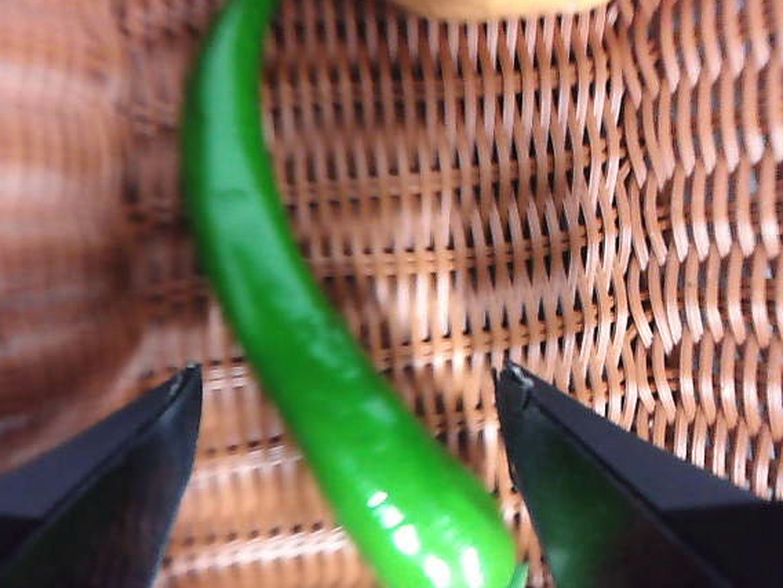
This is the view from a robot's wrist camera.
Distance and direction, both horizontal and vertical, from the gripper's aim to the long glossy green pepper seen at (299, 338)? No need to be exact.
Answer:
11 millimeters left; 8 millimeters up
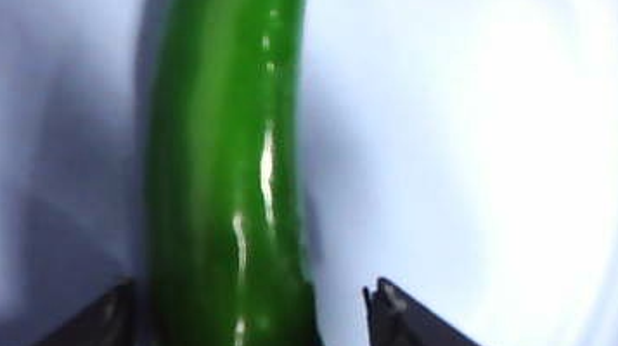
Distance and direction, both horizontal and vertical, from the gripper's aim to the pepper seen at (234, 218)? No need to be exact.
Answer:
3 millimeters left; 19 millimeters up
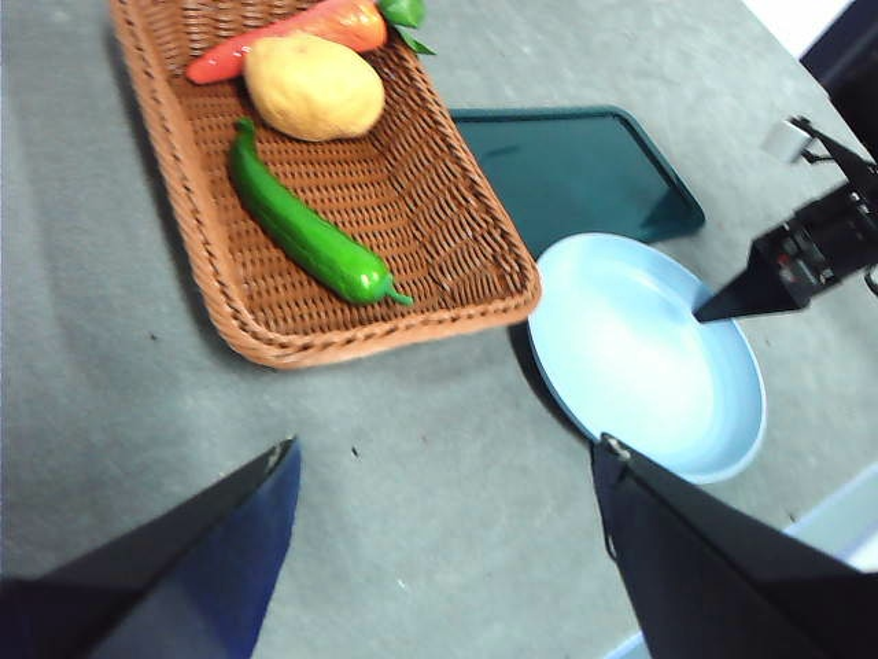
Distance and direction, both horizontal and vertical, from the gripper's aim to the red-orange carrot? No need to be exact.
Answer:
74 millimeters left; 118 millimeters up
